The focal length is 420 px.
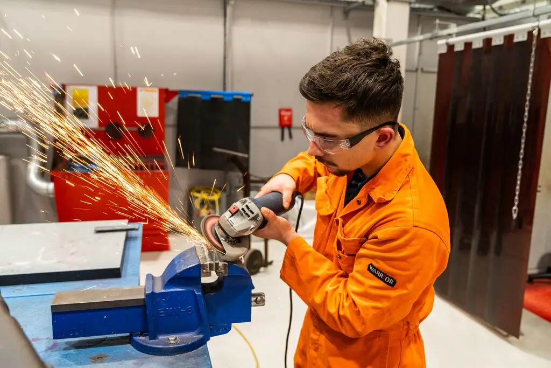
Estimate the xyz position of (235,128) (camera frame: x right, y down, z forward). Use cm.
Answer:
(-44, -62, 464)

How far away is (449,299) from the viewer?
3635 mm

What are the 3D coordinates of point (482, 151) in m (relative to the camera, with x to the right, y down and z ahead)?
(1.60, -0.25, 3.21)

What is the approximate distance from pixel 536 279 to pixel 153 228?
3.89 m

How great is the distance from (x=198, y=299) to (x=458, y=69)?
301cm

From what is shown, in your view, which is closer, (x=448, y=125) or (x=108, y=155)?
(x=448, y=125)

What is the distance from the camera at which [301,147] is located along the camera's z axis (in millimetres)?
5379

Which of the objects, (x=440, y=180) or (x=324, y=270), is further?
(x=440, y=180)

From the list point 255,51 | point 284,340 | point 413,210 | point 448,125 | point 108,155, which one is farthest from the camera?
point 255,51

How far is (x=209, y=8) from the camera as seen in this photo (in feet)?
15.6

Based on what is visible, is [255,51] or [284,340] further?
[255,51]

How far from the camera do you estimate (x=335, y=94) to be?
1.09m

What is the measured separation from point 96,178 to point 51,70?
4.54 feet

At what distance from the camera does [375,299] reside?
1090 millimetres

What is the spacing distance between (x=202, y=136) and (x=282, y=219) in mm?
3587

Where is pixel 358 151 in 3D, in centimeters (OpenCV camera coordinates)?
(23, -9, 118)

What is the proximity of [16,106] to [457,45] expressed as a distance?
429 centimetres

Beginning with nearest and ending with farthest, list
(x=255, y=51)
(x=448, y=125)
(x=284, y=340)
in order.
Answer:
1. (x=284, y=340)
2. (x=448, y=125)
3. (x=255, y=51)

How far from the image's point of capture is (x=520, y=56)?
287cm

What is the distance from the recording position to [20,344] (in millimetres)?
546

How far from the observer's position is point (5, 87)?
433cm

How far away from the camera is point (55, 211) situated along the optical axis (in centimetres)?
463

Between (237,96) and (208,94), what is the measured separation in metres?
0.31
